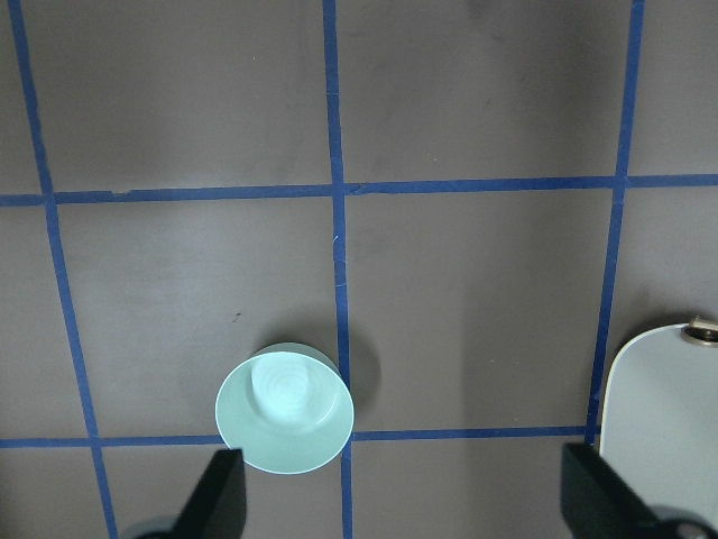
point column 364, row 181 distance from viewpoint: 43.2 centimeters
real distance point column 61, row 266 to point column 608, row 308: 48.5 centimeters
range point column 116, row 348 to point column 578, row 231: 42.5 centimeters
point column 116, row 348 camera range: 47.4 centimeters
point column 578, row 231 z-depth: 44.4 centimeters
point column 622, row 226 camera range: 44.3 centimeters
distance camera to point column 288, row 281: 45.6 centimeters
